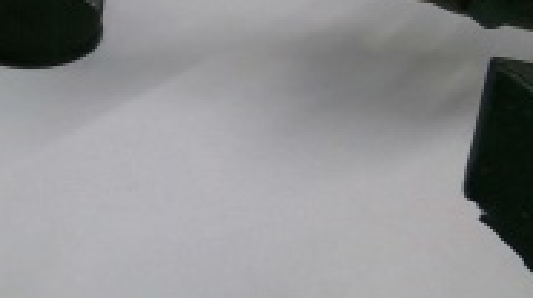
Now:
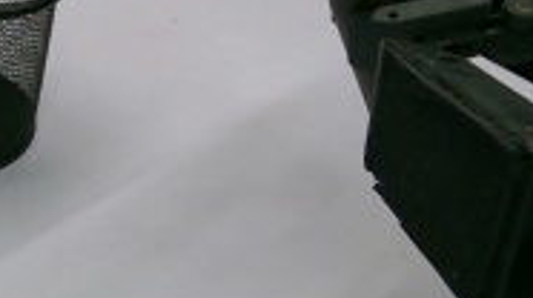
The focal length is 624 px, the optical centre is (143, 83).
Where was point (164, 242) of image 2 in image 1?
[235, 102]
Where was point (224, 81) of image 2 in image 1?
out of view
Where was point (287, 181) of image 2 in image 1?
[343, 55]
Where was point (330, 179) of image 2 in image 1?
[384, 52]
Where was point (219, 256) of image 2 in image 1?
[288, 109]
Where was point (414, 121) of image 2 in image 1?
on the gripper
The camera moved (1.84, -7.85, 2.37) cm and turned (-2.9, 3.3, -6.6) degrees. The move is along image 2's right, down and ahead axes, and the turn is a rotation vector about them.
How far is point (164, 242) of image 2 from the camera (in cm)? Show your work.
In image 1: (235, 102)
Lens distortion: small
With the camera's turn undone = (235, 102) rotated by (2.9, -3.3, 6.6) degrees = (198, 79)
Disparity in y = 79 − 242 = -163 px
Pixels from centre = 79 − 83 = -4 px
Depth = (focal length × move down − pixels from centre × move ahead) ÷ disparity = (624 × (-7.85) − (-4) × 2.37) ÷ (-163) = (-4898.4 − (-9.48)) ÷ (-163) = -4888.92 ÷ (-163) = 30.0 cm
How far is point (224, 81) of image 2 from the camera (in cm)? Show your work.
In image 1: out of view, so can't triangulate
Depth ≈ 41.6 cm
